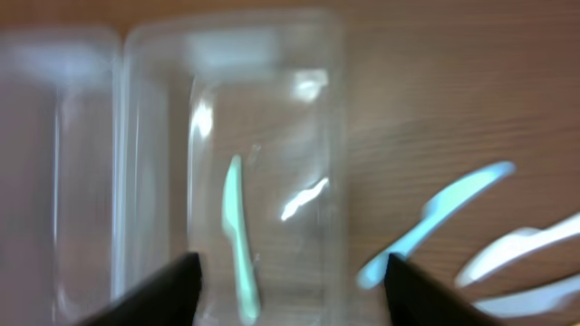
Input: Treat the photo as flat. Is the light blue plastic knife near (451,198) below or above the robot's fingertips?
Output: Above
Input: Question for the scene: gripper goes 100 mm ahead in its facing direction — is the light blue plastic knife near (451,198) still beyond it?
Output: Yes
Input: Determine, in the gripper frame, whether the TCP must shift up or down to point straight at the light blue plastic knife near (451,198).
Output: Down
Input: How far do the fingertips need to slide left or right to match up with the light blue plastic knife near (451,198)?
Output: Right: 171 mm
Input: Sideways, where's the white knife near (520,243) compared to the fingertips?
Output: Right: 233 mm
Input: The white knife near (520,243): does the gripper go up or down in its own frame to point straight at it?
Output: Down
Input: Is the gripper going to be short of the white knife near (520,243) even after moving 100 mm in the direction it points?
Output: Yes
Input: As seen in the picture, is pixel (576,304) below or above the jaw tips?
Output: Below
